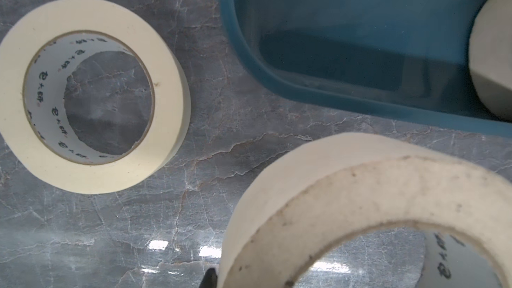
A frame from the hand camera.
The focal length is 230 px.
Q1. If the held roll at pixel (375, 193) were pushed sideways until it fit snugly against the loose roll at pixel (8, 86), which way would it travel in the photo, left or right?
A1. Left

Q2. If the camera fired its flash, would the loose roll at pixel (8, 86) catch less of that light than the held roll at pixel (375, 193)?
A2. Yes

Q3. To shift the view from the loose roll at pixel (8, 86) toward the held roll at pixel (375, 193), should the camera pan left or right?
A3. Right

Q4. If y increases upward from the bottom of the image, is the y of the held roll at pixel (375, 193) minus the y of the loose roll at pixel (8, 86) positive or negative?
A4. Negative

